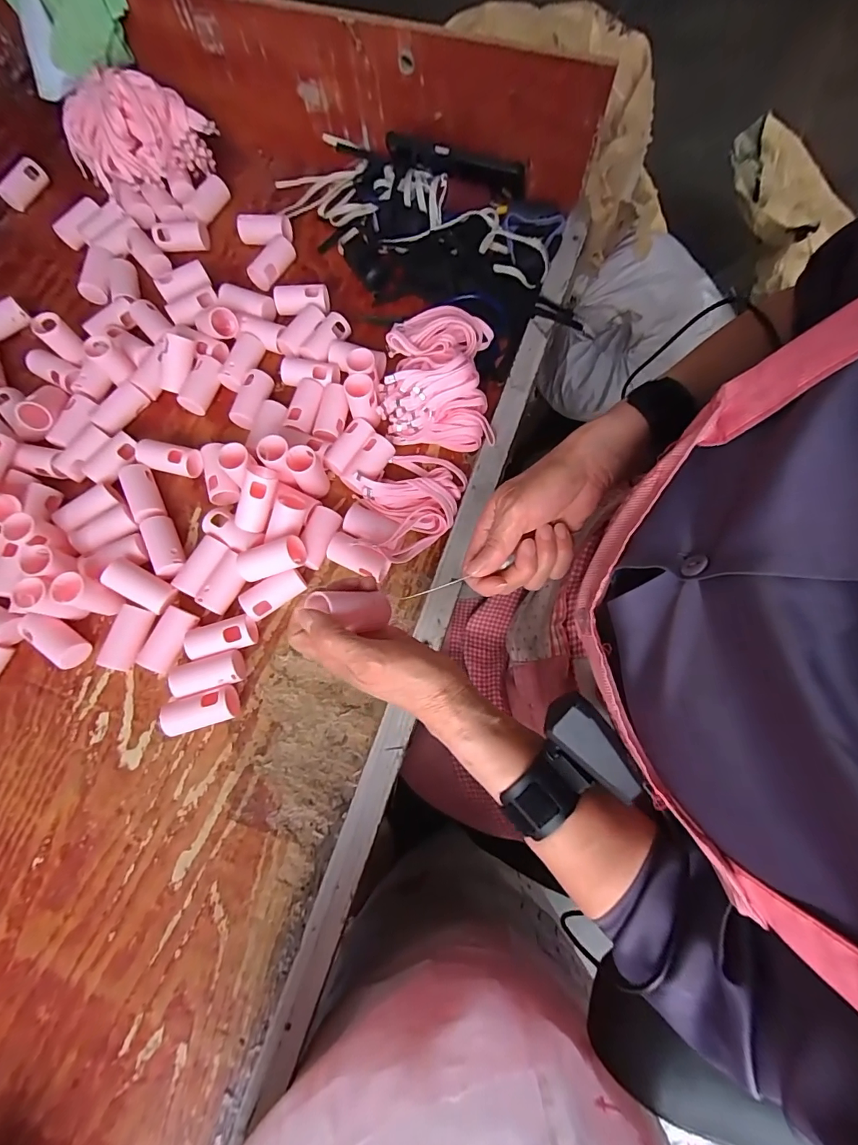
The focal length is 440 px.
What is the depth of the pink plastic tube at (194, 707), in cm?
41.4
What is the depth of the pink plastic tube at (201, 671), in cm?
42.5
